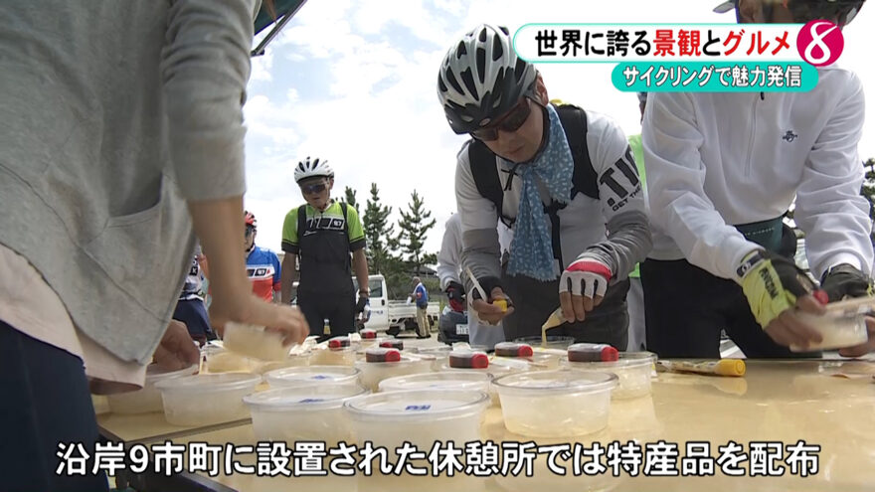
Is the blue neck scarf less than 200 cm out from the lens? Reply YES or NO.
YES
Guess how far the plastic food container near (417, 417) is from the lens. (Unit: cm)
71.3 cm
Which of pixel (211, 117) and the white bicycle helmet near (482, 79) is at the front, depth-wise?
Pixel (211, 117)
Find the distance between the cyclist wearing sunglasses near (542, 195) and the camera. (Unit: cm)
153.6 cm
